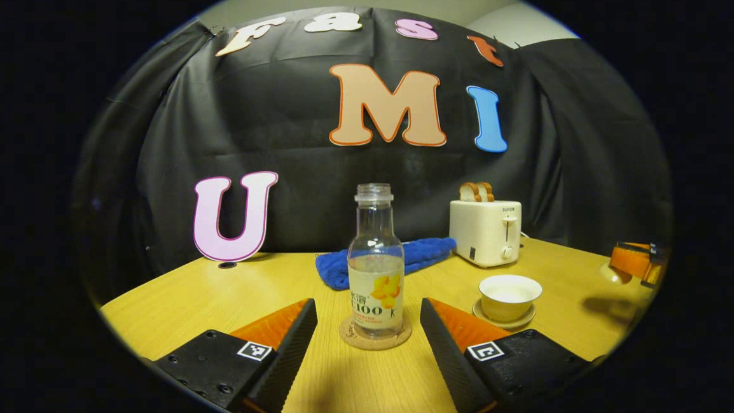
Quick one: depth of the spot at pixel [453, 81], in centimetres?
56.2 centimetres.
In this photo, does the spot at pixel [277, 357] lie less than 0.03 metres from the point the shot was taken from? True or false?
False.
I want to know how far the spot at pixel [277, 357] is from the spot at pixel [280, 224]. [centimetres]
51.7 centimetres.
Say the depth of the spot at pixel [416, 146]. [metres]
0.572 metres.
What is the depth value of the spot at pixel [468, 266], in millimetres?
394 millimetres.
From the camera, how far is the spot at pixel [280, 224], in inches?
21.1 inches.
